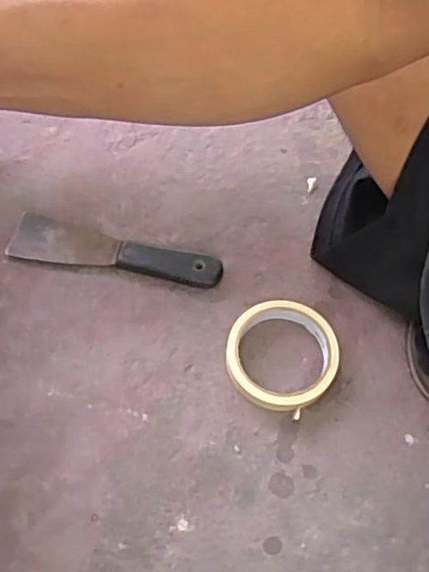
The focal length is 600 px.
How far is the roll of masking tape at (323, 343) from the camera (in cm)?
51.2
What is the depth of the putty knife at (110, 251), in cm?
55.8
